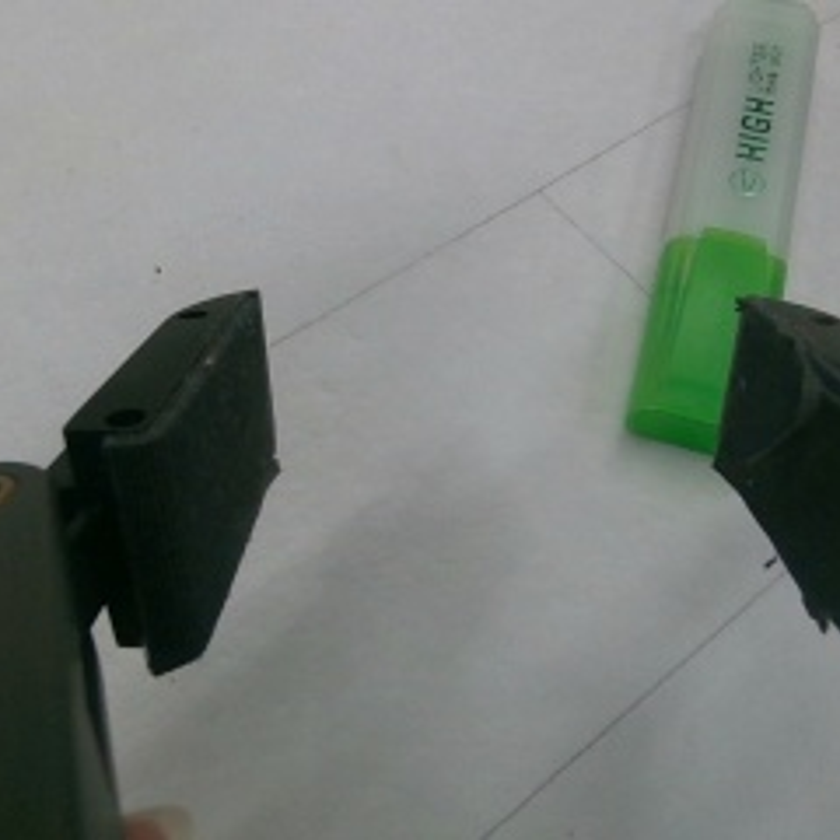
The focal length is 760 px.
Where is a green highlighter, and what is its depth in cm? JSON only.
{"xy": [722, 264], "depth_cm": 14.2}
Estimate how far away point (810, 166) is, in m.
0.173
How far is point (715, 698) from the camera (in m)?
0.119
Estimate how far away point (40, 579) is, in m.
0.064
